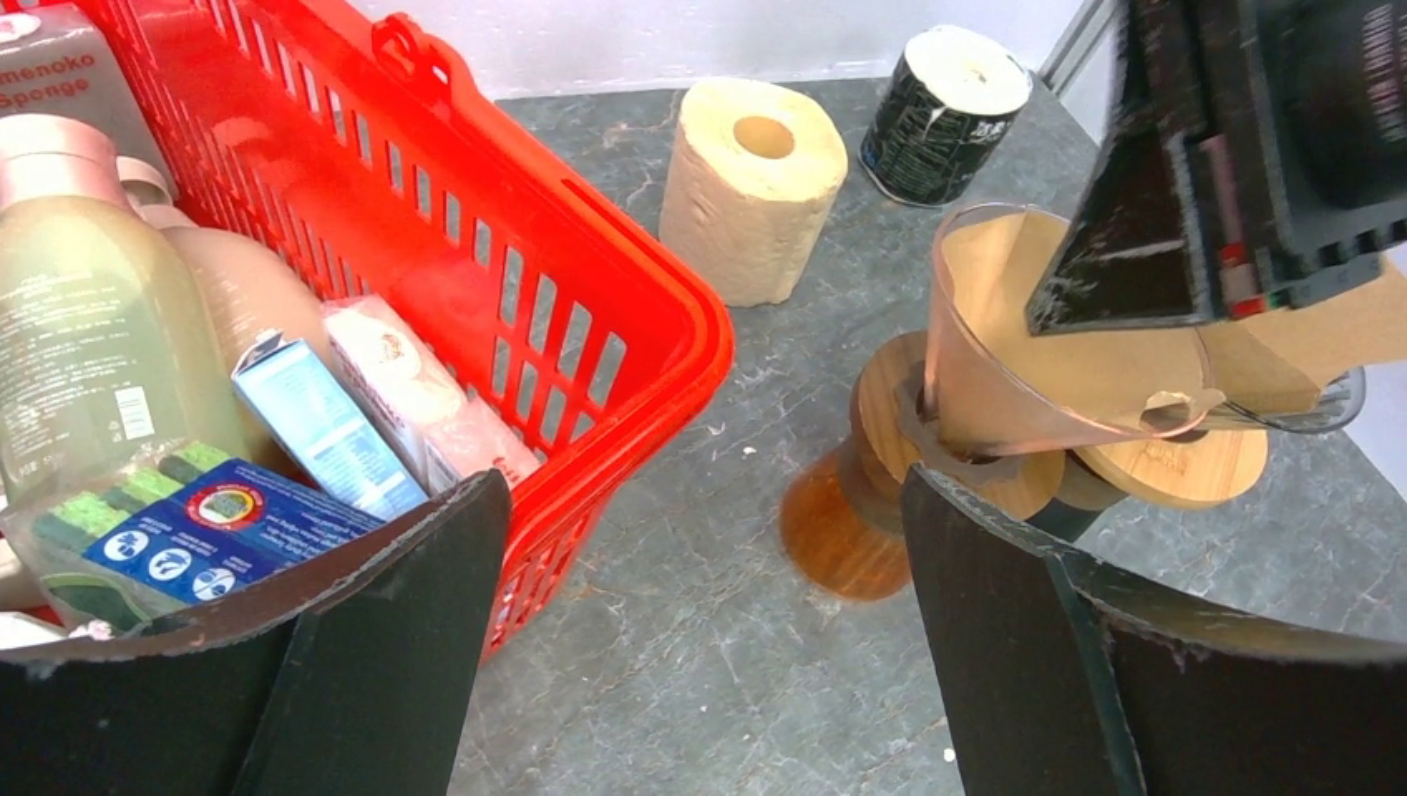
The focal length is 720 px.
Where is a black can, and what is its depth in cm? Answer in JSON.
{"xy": [959, 83], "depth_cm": 53.9}
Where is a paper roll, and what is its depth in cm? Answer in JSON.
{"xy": [759, 165], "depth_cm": 43.6}
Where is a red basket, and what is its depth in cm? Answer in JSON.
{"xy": [339, 145], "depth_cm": 27.2}
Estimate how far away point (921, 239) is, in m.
0.595
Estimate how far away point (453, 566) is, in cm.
11.6
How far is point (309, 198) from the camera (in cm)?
31.7
